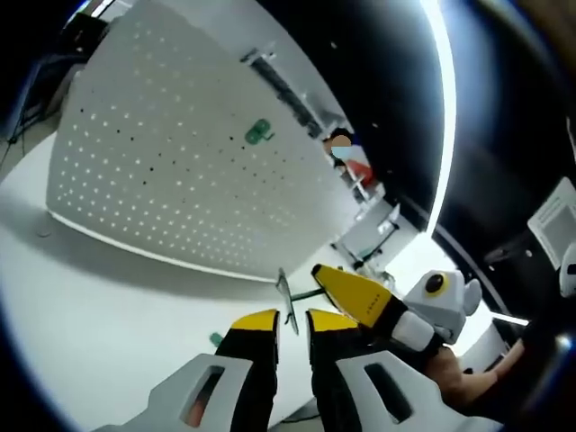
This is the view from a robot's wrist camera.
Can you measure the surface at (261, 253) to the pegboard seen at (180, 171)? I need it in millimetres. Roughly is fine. 296
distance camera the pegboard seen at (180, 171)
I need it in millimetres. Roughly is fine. 247
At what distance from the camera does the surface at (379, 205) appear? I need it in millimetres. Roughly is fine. 5192
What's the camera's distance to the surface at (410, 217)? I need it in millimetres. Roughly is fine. 4883
